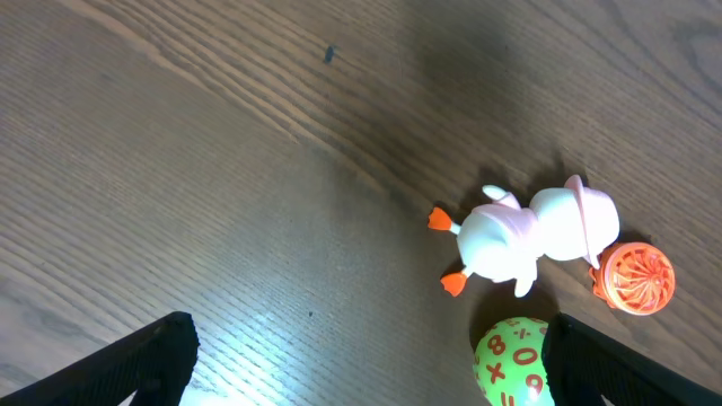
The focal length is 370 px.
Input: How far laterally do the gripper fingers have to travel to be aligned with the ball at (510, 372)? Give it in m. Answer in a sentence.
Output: The lateral offset of the ball at (510, 372) from the gripper fingertips is 0.088 m to the right.
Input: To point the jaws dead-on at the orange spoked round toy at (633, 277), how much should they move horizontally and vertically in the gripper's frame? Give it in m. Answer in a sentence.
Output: It's 0.195 m to the right and 0.091 m down in the gripper's frame.
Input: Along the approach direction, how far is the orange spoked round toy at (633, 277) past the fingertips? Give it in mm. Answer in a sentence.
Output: Counting only the direction the gripper points, the orange spoked round toy at (633, 277) is ahead of the jaw tips by 141 mm.
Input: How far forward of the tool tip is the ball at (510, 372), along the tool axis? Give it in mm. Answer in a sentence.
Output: Counting only the direction the gripper points, the ball at (510, 372) is ahead of the jaw tips by 80 mm.
